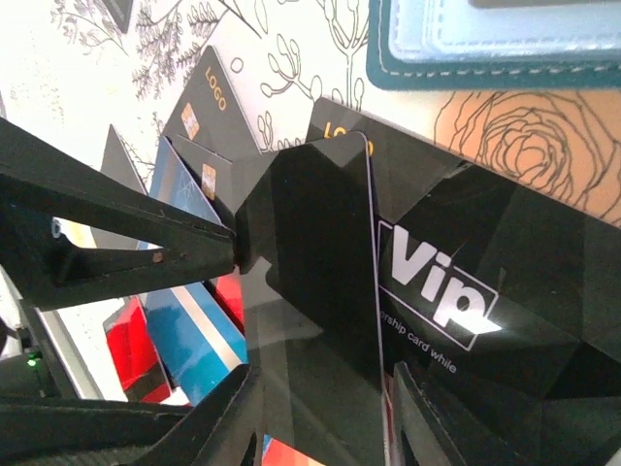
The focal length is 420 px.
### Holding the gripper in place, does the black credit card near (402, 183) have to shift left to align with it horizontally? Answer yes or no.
Yes

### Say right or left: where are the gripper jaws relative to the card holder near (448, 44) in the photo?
Left

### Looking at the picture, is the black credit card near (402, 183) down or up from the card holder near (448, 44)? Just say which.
Down

